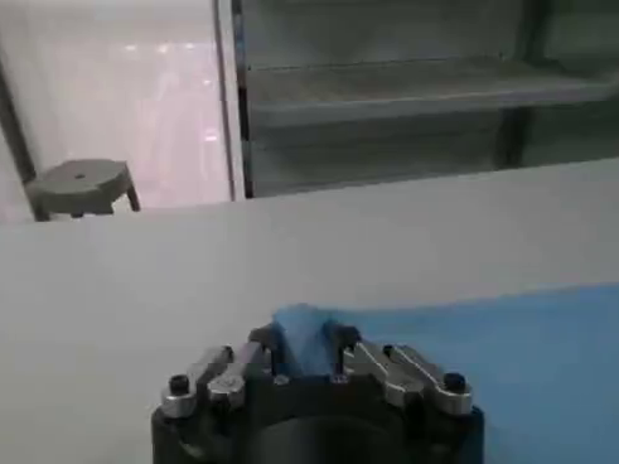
1. Determine whether the surface at <540, 395> is positioned farther from the camera than the surface at <415, 285>.
no
2. Tell me the distance from the camera to the surface at <17, 159>. In centimeters, please.
132.9
3. Quick one: depth of the surface at <11, 143> in centimeters?
130.2
4. Check which of the surface at <550, 98> and the surface at <315, 283> is farther from the camera.
surface at <550, 98>
